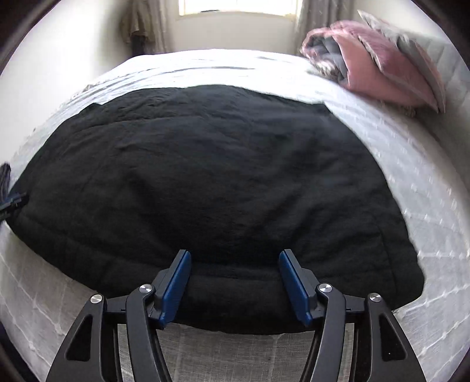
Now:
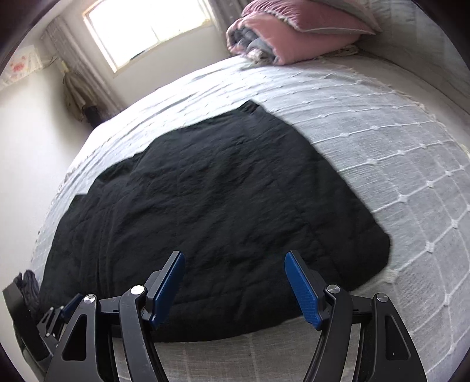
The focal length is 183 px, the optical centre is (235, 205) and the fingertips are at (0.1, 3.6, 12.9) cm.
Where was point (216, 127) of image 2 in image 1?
[289, 108]
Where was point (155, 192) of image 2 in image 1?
[216, 130]
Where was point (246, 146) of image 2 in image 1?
[326, 141]
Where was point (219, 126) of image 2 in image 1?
[292, 108]
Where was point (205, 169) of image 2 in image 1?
[281, 138]
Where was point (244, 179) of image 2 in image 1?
[322, 169]
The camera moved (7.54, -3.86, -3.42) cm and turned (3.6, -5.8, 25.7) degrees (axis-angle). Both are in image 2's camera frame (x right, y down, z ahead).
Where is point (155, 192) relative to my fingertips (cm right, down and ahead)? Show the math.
In image 1: (216, 130)
Lens distortion: small
Corrected for the turn = (216, 130) rotated by (-3.6, 5.8, -25.7) degrees = (207, 155)
Disparity in x = 207 - 155 = 52 px
Pixels from centre = 207 - 235 = -28 px
Depth = (focal length * move right - pixels from centre * move ahead) / disparity = (183 * 7.54 - (-28) * (-3.42)) / 52 = (1379.82 - 95.76) / 52 = 1284.06 / 52 = 24.7 cm
Right of the camera ≈ -11.6 cm
Down from the camera ≈ -2.0 cm
From the fingertips = (right, down, depth) - fingertips = (-11.6, -2.0, 24.7) - (0.1, 3.6, 12.9) = (-11.7, -5.6, 11.8) cm
Between the fingers? no
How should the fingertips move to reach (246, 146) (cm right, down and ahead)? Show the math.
In image 1: (326, 141)
Lens distortion: too large to triangulate
Depth ≈ 23.6 cm
Right of the camera ≈ 1.5 cm
Down from the camera ≈ -7.9 cm
From the fingertips = (right, down, depth) - fingertips = (1.5, -7.9, 23.6) - (0.1, 3.6, 12.9) = (1.4, -11.5, 10.7) cm
Between the fingers? no
